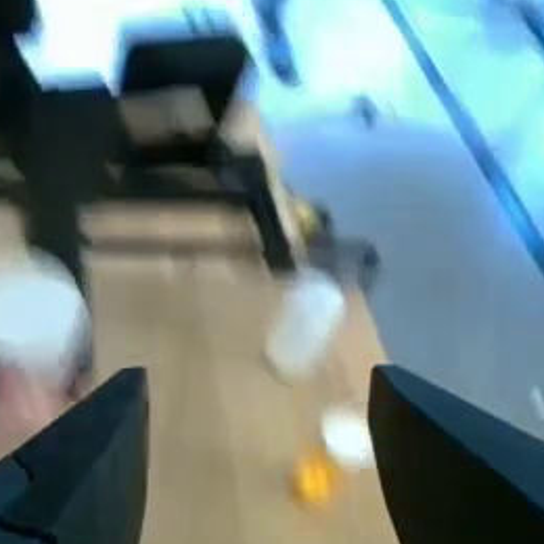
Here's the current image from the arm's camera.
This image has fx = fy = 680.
What's the distance from my viewpoint to the white bottle at (310, 316), in mm?
Answer:
374 millimeters
Length of the white bottle at (310, 316), in mm?
Answer:
65 millimeters
Width of the white bottle at (310, 316) please. [mm]
Answer:
33 millimeters
